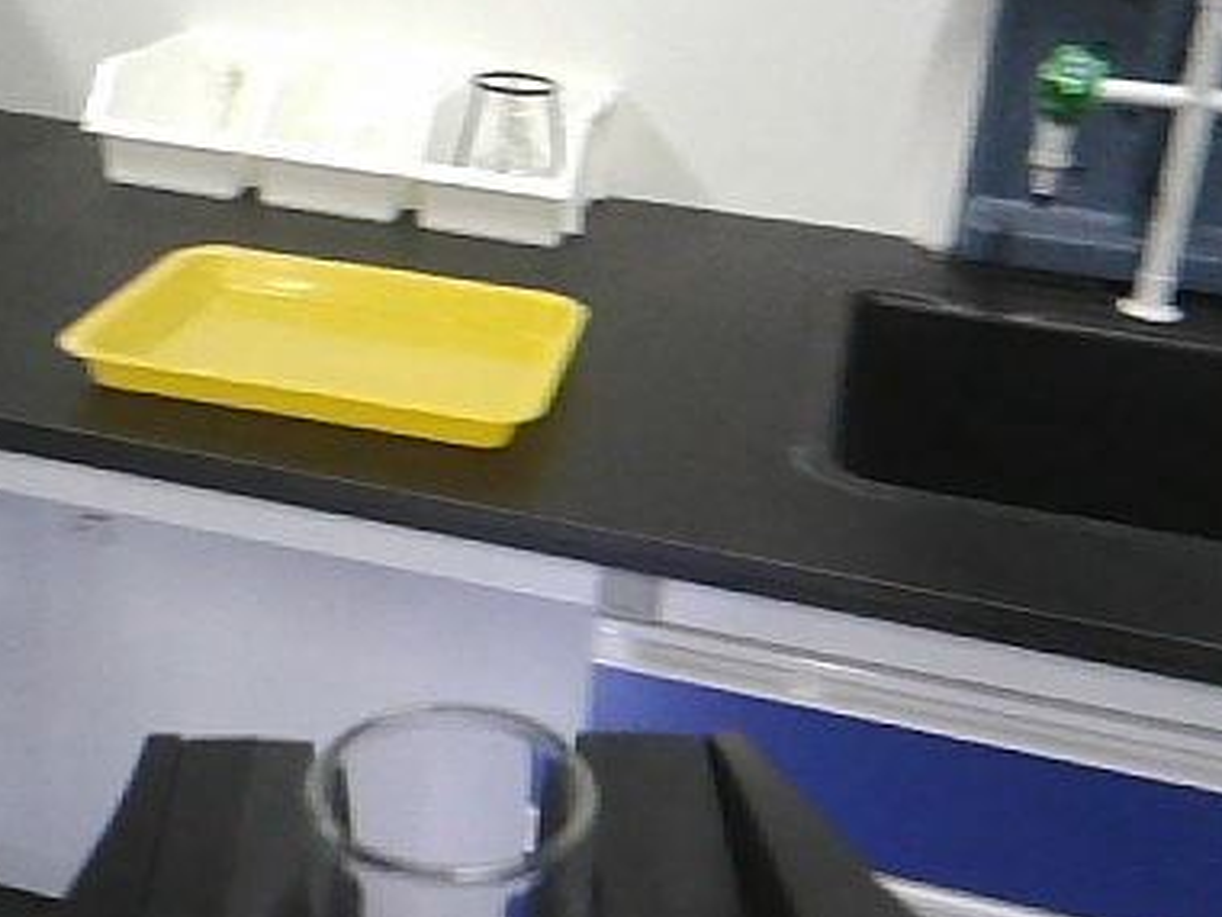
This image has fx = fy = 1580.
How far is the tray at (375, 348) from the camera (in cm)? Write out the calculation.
Actual span ≈ 33.2 cm
Opposite edges: (100, 305), (560, 377)
Span in pixels = √((560 − 100)² + (377 − 305)²) = 466 px
Distance = focal length × actual span ÷ span in pixels = 1580 × 33.2 ÷ 466 = 112.6 cm
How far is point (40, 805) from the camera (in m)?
1.606
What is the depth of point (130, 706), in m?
1.527
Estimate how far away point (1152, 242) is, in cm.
135.4
